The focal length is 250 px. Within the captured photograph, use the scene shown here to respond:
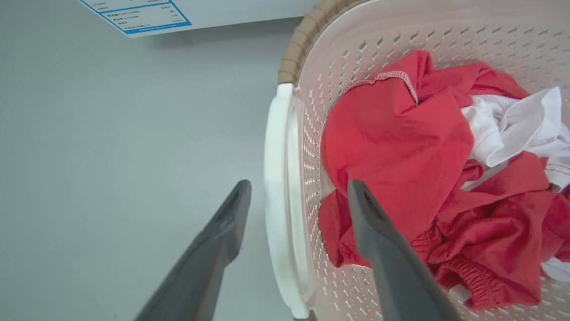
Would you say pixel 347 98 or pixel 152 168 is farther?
pixel 152 168

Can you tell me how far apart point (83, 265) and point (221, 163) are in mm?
184

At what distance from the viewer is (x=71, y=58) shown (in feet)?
0.926

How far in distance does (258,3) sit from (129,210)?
0.797ft

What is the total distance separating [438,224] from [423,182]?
0.041m

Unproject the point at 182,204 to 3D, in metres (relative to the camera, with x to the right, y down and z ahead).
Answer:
(-0.108, 0.047, 0.264)

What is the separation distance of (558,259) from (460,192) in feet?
0.346

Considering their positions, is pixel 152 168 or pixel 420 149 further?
pixel 152 168

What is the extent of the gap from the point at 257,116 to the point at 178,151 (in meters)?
0.093

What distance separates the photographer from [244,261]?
24.5 centimetres

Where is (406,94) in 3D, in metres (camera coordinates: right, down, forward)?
(0.084, -0.046, 0.169)

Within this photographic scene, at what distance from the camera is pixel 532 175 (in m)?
0.166

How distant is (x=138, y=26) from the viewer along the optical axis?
0.807ft

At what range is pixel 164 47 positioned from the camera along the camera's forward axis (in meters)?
0.286

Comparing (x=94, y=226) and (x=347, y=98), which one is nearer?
(x=347, y=98)

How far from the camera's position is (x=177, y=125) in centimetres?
27.6

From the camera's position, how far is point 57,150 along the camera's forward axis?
27.3 cm

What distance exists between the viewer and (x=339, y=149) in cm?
18.7

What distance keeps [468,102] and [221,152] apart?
231 millimetres

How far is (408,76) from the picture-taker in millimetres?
170

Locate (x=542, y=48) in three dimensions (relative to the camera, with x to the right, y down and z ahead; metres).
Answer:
(0.188, -0.083, 0.166)
